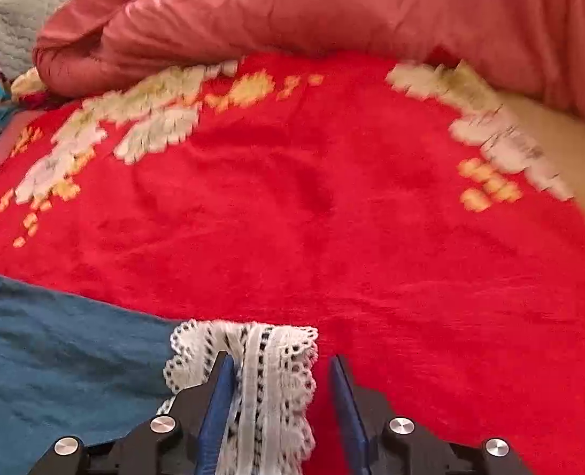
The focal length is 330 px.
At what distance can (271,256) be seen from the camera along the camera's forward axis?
181mm

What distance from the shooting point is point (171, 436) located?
6.2 centimetres

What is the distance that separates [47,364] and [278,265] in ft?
0.47

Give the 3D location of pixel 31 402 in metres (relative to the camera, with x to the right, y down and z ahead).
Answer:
(-0.142, 0.084, 0.118)

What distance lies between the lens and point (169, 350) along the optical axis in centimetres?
13.7

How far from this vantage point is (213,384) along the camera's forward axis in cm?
8.7

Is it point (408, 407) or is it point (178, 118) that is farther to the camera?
point (178, 118)

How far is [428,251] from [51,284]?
25.8 cm

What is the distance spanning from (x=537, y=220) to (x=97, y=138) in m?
0.47

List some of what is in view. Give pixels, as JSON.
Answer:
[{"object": "lace hem", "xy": [263, 347]}]

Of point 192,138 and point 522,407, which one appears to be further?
point 192,138

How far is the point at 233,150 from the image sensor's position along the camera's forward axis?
0.28 meters

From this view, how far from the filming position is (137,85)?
19.32 inches

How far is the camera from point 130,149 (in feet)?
1.05

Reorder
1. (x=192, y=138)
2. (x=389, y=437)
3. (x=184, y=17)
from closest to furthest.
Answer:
(x=389, y=437) < (x=192, y=138) < (x=184, y=17)

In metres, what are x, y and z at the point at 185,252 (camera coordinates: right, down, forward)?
(-0.067, 0.009, 0.198)

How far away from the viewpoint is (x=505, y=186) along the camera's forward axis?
0.18m

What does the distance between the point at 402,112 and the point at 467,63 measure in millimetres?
182
